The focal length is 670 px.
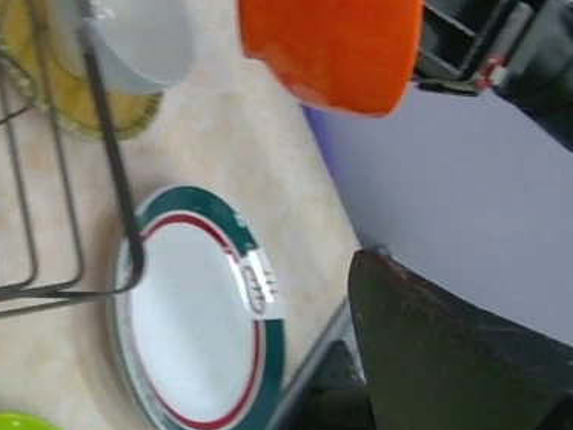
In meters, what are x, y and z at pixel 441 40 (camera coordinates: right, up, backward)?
(0.080, 0.093, -0.371)

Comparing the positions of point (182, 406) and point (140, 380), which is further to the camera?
point (182, 406)

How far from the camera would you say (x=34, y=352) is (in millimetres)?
379

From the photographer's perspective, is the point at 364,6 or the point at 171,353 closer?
the point at 364,6

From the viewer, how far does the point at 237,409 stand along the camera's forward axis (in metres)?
0.511

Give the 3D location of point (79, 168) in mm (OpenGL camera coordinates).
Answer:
(-145, 32, -447)

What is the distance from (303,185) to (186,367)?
12.45 inches

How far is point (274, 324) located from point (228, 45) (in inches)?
11.52

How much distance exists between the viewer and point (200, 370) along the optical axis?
1.611 feet

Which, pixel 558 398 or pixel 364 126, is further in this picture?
pixel 364 126

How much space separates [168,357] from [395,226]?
19.00 inches

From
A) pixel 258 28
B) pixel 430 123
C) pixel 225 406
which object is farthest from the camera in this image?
pixel 430 123

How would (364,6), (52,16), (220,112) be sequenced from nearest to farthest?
(364,6) → (52,16) → (220,112)

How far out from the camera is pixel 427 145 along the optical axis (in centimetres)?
83.3

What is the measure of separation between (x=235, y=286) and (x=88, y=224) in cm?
15.5

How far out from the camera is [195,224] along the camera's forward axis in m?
0.524

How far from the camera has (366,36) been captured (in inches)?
10.28

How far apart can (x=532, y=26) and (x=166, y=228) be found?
0.271 meters

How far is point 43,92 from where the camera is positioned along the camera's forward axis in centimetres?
40.6

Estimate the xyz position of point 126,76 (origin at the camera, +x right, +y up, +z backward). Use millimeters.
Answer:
(-101, 88, -409)

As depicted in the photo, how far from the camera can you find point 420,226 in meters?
0.877

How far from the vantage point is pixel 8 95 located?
1.329 ft

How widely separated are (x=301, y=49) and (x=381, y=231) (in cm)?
63.9
